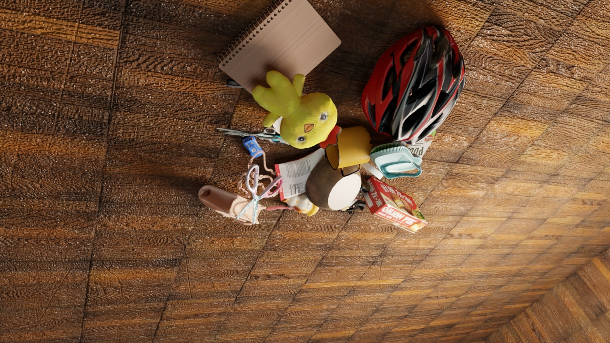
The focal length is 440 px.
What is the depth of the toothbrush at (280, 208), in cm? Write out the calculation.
Edge pixels: (265, 208), (291, 207)
Physical size across the view ≈ 7.2 cm
Size in the image = √((291 − 265)² + (208 − 207)²) = 26 px
Depth = focal length × physical size ÷ size in the image = 440 × 7.2 ÷ 26 = 121.8 cm
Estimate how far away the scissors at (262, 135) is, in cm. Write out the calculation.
Edge pixels: (216, 129), (286, 142)
Physical size across the view ≈ 16.6 cm
Size in the image = √((286 − 216)² + (142 − 129)²) = 71 px
Depth = focal length × physical size ÷ size in the image = 440 × 16.6 ÷ 71 = 102.9 cm
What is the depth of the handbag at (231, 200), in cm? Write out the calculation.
Edge pixels: (201, 187), (258, 223)
Physical size across the view ≈ 17.5 cm
Size in the image = √((258 − 201)² + (223 − 187)²) = 67 px
Depth = focal length × physical size ÷ size in the image = 440 × 17.5 ÷ 67 = 114.9 cm
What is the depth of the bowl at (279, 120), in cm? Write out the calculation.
Edge pixels: (303, 93), (277, 133)
Physical size across the view ≈ 10.8 cm
Size in the image = √((303 − 277)² + (133 − 93)²) = 48 px
Depth = focal length × physical size ÷ size in the image = 440 × 10.8 ÷ 48 = 99.0 cm
